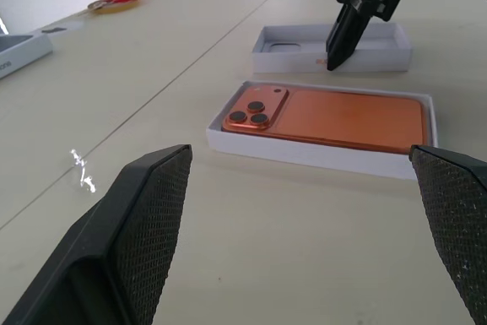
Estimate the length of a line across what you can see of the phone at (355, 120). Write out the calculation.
Real span ≈ 15.7 cm
Opposite edges: (232, 107), (427, 128)
Span in pixels = √((427 - 232)² + (128 - 107)²) = 196 px
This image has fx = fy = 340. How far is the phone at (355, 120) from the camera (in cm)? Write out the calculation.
Depth = focal length × real span / span in pixels = 340 × 15.7 / 196 = 27.2 cm
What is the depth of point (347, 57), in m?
0.370
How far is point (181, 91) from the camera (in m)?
0.376
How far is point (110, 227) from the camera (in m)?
0.060
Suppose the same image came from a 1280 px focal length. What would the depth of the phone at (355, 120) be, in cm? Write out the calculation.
Depth = focal length × real span / span in pixels = 1280 × 15.7 / 196 = 102.5 cm
